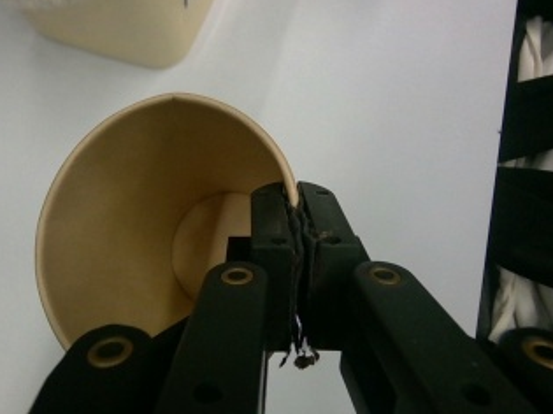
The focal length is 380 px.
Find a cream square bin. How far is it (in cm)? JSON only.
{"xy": [137, 27], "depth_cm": 26.6}
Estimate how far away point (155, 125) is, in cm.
12.5
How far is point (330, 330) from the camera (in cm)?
8.3
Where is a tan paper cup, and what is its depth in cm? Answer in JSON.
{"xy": [144, 209], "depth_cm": 16.5}
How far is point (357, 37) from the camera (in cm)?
31.9
